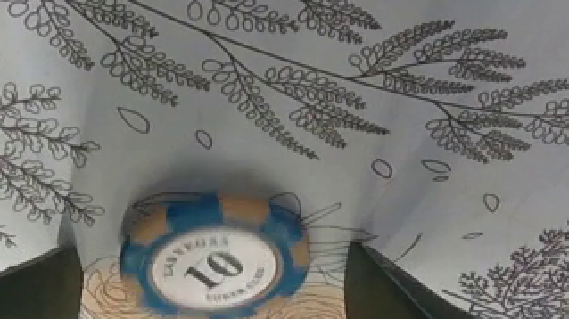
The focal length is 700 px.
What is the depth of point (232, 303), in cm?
15.3
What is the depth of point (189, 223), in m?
0.14
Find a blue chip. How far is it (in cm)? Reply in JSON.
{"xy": [213, 257], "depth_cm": 14.3}
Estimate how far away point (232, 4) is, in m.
0.11
